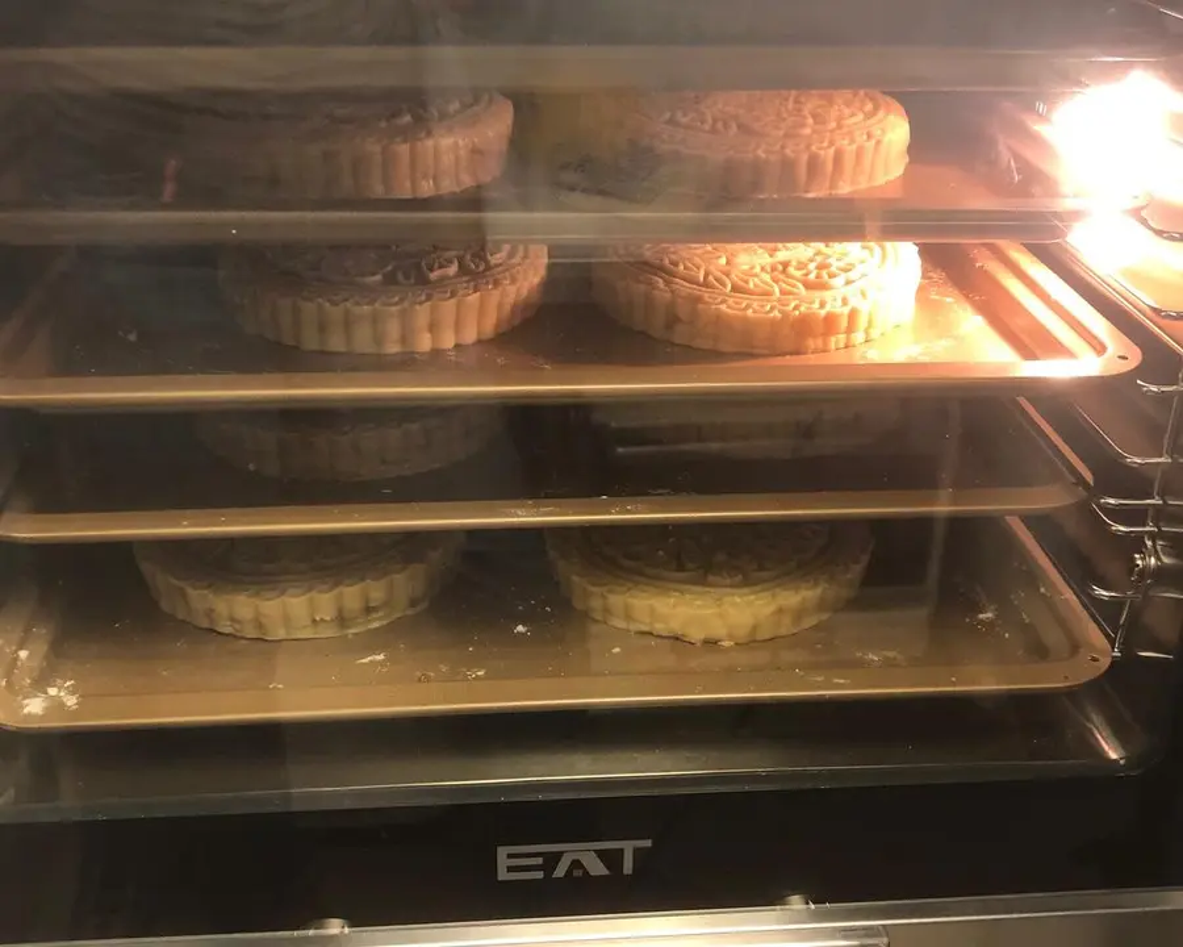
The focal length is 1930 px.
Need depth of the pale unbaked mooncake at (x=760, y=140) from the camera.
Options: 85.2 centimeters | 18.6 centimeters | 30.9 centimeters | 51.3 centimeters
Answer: 85.2 centimeters
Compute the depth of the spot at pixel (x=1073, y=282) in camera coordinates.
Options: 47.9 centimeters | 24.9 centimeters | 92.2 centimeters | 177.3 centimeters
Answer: 92.2 centimeters
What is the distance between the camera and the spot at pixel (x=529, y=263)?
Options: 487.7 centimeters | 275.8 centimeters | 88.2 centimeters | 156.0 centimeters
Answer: 88.2 centimeters
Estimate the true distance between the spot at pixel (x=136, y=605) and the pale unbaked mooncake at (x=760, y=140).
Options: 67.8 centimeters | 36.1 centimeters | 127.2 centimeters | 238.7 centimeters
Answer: 36.1 centimeters
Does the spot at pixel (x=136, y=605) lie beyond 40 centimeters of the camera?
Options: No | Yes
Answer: Yes
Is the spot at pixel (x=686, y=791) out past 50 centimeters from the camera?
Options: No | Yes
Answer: Yes
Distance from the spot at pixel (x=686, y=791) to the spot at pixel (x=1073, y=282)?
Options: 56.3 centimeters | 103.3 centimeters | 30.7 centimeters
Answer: 30.7 centimeters
